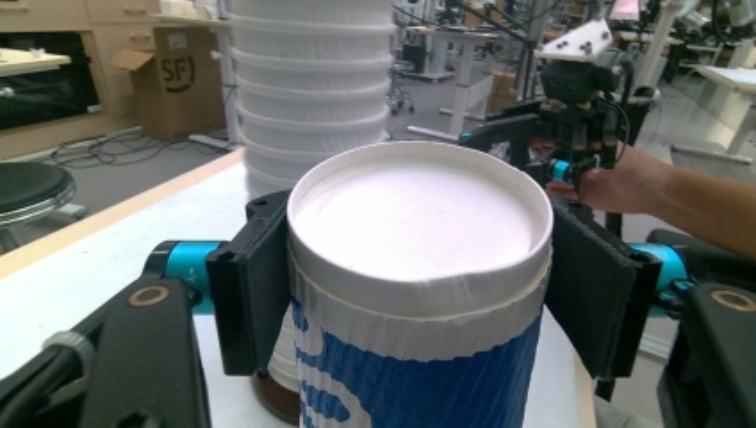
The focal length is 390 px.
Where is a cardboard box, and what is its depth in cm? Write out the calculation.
Position in the image: (173, 70)
Opposite edges: (157, 30), (188, 134)
Apparent size = sqrt((188 - 157)^2 + (134 - 30)^2) = 109 px
Real size: about 60.9 cm
Distance from the camera = focal length * real size / apparent size = 390 * 60.9 / 109 = 217.9 cm
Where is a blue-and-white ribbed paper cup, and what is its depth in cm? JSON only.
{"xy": [421, 220], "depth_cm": 9.1}
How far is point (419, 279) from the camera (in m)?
0.068
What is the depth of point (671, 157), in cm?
270.0
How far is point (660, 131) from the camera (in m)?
3.375
